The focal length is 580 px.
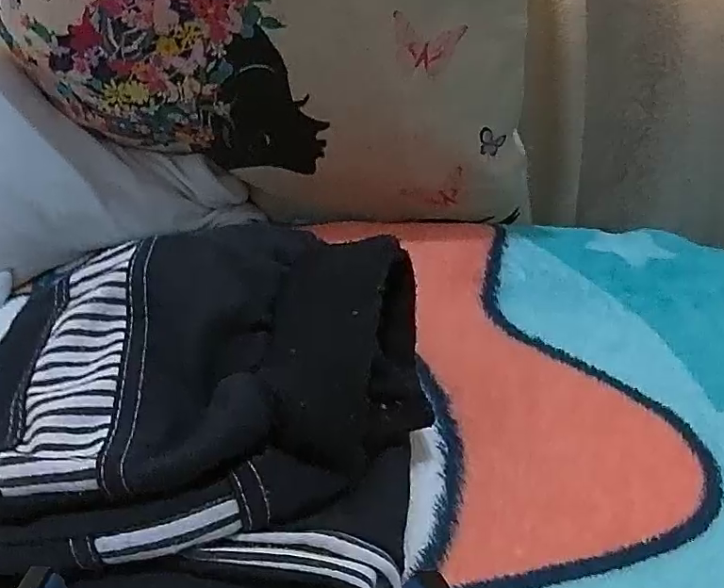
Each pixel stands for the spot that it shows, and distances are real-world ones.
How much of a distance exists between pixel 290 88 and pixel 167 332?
0.169m

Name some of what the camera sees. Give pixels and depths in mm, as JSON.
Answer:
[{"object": "cartoon-dog blanket", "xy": [714, 528], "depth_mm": 164}, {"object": "dark navy pants", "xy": [186, 415], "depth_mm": 160}, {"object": "cream floral cushion", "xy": [242, 9], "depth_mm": 263}]

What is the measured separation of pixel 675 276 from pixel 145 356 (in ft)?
0.969

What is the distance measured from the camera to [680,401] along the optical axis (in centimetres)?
22.4

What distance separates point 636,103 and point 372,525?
13.14 inches

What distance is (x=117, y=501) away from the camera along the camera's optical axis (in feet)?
0.448

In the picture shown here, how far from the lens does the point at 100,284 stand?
193mm

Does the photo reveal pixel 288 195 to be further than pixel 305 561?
Yes

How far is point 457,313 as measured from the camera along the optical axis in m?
0.277

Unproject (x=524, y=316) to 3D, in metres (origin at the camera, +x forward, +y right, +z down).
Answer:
(0.276, 0.079, 0.008)

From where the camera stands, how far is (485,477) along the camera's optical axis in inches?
7.46

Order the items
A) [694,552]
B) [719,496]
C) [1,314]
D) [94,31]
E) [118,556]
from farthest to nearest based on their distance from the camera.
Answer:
[1,314]
[94,31]
[719,496]
[694,552]
[118,556]

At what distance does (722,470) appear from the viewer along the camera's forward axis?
0.188 meters

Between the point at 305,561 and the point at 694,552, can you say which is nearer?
the point at 305,561

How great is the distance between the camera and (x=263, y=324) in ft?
0.613

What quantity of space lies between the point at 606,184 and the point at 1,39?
412 millimetres

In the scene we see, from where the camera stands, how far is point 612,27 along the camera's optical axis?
12.79 inches

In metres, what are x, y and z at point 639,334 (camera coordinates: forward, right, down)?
(0.265, 0.139, 0.013)
